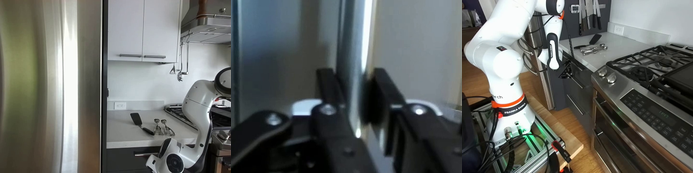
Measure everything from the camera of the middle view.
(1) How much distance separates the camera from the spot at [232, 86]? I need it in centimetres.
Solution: Roughly 14.8 cm
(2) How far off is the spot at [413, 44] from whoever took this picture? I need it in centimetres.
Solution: Roughly 32.7 cm
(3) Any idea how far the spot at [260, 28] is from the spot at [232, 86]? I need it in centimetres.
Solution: Roughly 2.7 cm
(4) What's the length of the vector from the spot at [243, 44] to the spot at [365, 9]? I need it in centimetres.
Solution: Roughly 4.9 cm
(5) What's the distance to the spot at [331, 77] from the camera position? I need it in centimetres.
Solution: Roughly 15.7 cm
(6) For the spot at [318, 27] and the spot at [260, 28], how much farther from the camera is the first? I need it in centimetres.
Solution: Roughly 3.2 cm
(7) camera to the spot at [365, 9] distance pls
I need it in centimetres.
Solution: Roughly 14.4 cm
